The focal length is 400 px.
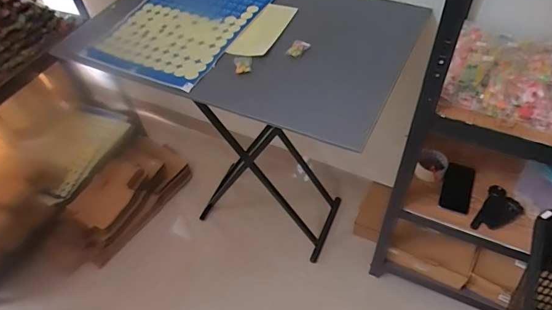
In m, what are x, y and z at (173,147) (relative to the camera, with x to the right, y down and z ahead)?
(-0.466, -0.032, 1.814)

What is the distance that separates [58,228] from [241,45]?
1118 millimetres

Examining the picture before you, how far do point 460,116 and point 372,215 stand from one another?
2.408 feet

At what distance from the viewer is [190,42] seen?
3.047 feet

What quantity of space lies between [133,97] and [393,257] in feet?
4.138

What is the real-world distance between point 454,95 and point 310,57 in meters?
0.304

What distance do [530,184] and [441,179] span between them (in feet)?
0.657

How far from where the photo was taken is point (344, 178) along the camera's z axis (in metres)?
1.531

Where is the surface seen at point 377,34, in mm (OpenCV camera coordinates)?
(220, -261, 867)

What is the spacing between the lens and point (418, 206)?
3.376ft

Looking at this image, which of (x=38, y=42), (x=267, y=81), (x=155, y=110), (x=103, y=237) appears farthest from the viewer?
(x=155, y=110)

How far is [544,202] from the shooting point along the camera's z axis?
930mm

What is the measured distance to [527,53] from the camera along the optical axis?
30.80 inches

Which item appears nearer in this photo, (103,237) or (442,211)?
(442,211)

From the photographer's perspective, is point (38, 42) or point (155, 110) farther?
point (155, 110)

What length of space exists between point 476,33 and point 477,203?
429 mm

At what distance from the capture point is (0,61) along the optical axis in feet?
3.903

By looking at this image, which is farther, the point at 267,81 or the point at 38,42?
the point at 38,42

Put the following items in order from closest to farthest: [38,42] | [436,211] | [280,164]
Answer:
[436,211] < [38,42] < [280,164]

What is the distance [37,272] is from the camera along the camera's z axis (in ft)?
5.085

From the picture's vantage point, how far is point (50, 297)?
5.287ft

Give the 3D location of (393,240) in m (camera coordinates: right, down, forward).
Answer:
(0.367, 0.267, 1.245)

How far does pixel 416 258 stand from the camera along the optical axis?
1222mm
